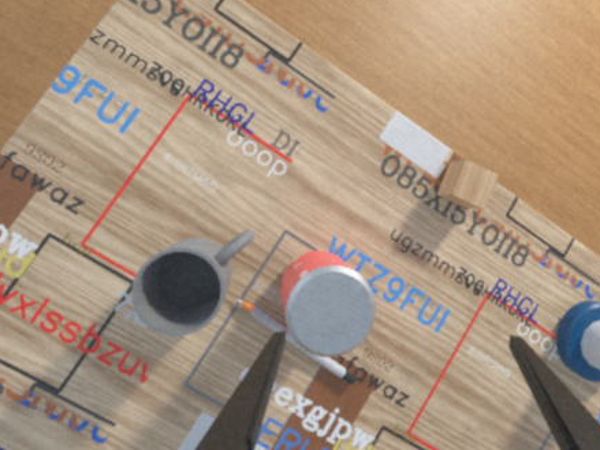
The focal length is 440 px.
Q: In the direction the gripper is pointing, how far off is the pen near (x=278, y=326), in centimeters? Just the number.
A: 26.8
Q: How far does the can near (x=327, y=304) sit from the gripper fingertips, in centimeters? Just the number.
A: 22.3
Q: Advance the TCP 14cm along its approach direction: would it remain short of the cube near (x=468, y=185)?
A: yes
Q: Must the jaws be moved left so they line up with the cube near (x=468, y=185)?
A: no
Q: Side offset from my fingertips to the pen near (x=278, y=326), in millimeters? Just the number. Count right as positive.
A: -97
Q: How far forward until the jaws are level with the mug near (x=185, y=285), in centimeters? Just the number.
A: 26.5
